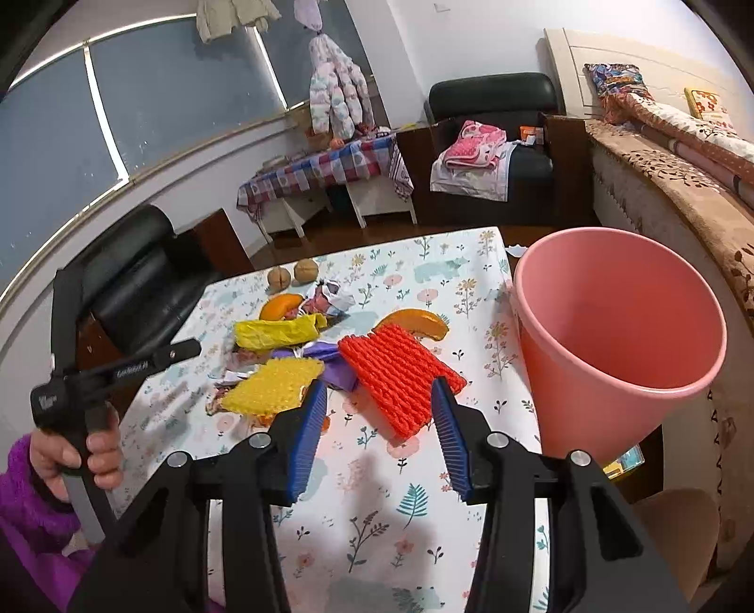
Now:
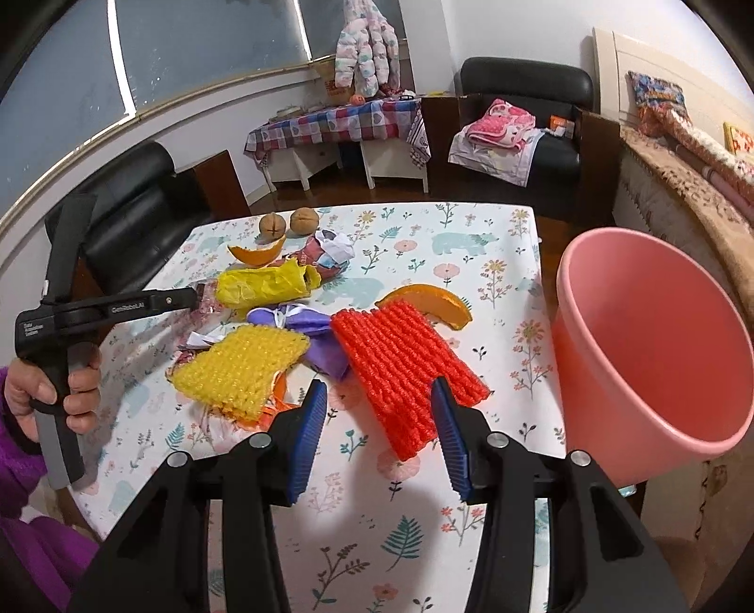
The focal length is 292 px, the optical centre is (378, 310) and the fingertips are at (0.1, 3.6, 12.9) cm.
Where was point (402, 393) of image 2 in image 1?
[397, 390]
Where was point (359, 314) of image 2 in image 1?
[359, 338]
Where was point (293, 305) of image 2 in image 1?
[307, 341]
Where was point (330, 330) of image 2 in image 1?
[339, 354]
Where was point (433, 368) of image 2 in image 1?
[419, 370]
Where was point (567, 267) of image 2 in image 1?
[518, 274]
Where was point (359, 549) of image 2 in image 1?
[380, 515]
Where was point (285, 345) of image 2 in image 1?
[305, 368]
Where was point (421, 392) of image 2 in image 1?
[411, 388]
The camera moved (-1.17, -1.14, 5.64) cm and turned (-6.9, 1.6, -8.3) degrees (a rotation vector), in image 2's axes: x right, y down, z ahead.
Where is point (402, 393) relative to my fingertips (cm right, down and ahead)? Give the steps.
In image 1: (397, 390)
Lens distortion: small
With the camera's turn undone = (397, 390) rotated by (6.9, -1.6, 8.3) degrees = (380, 355)
Parallax in y = 355 - 393 = -38 px
Pixels from centre = 355 - 310 = 45 px
Depth = (focal length * move down - pixels from centre * move ahead) / parallax = (292 * (-1.14) - 45 * 5.64) / (-38) = (-332.88 - 253.8) / (-38) = -586.68 / (-38) = 15.4 cm
Right of the camera = (x - centre x) * depth / focal length = (402 - 378) * 15.4 / 292 = 1.3 cm
Down from the camera = (y - centre y) * depth / focal length = (393 - 310) * 15.4 / 292 = 4.4 cm
Offset = (right, down, depth) - fingertips = (1.3, 4.4, 15.4) - (0.1, 3.6, 12.9) = (1.2, 0.8, 2.5) cm
Between the fingers? no
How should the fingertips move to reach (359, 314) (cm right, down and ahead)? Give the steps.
In image 1: (359, 338)
Lens distortion: small
With the camera's turn undone = (359, 338) rotated by (6.9, -1.6, 8.3) degrees = (350, 299)
Parallax in y = 299 - 314 = -15 px
Pixels from centre = 299 - 310 = -11 px
Depth = (focal length * move down - pixels from centre * move ahead) / parallax = (292 * (-1.14) - (-11) * 5.64) / (-15) = (-332.88 - (-62.04)) / (-15) = -270.84 / (-15) = 18.1 cm
Right of the camera = (x - centre x) * depth / focal length = (359 - 378) * 18.1 / 292 = -1.2 cm
Down from the camera = (y - centre y) * depth / focal length = (314 - 310) * 18.1 / 292 = 0.2 cm
Offset = (right, down, depth) - fingertips = (-1.2, 0.2, 18.1) - (0.1, 3.6, 12.9) = (-1.3, -3.4, 5.2) cm
Between the fingers? no
